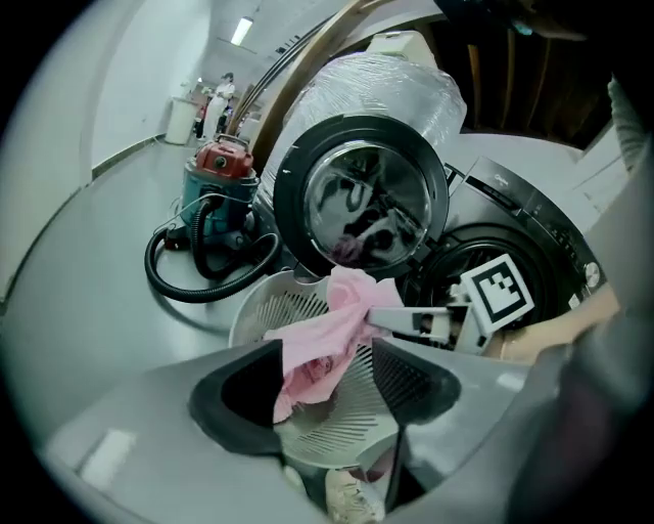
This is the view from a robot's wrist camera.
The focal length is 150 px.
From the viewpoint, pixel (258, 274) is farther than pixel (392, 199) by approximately 0.129 m.
